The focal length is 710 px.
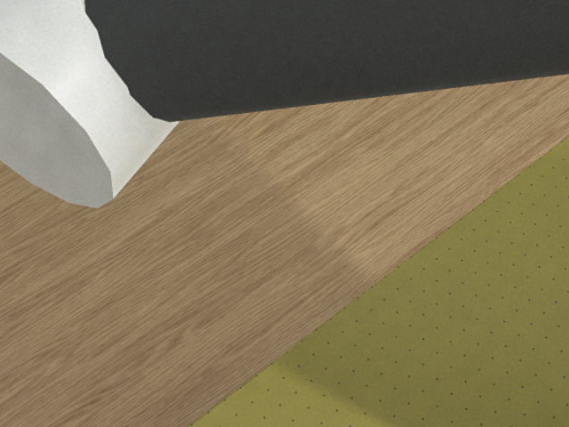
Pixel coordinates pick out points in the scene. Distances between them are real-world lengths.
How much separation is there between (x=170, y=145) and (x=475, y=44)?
163.4cm

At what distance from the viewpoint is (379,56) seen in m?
0.24

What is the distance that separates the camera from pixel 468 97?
1.87 metres

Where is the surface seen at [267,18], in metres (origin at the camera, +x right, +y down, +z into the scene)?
(-0.006, -0.068, 0.246)

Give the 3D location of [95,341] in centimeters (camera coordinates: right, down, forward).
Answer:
(-40.4, 27.3, 151.7)

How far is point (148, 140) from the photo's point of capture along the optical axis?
1.064ft

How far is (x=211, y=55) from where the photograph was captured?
0.27m

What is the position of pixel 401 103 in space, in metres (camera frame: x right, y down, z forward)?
(0.309, -0.290, 1.862)

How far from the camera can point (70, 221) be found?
1.69 meters

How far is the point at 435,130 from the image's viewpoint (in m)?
1.81

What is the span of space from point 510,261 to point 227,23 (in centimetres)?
44.8

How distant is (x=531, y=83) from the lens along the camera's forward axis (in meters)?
1.89

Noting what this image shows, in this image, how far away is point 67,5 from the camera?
28.8 cm

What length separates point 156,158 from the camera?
1789mm
